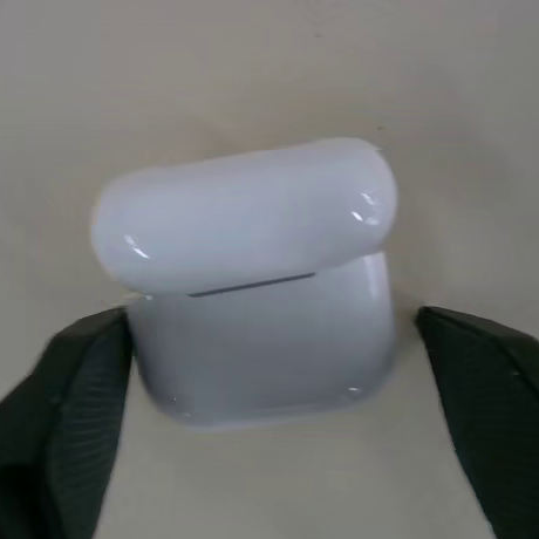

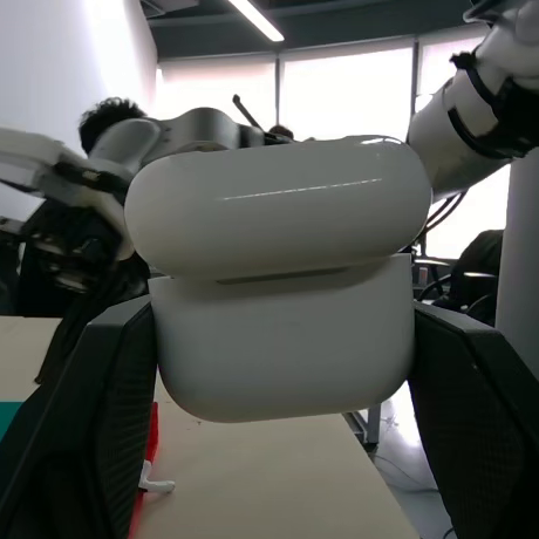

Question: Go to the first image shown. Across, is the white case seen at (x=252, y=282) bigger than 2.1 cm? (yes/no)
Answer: Yes

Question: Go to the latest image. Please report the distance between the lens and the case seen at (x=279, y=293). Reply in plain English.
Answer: The depth is 8.5 cm.

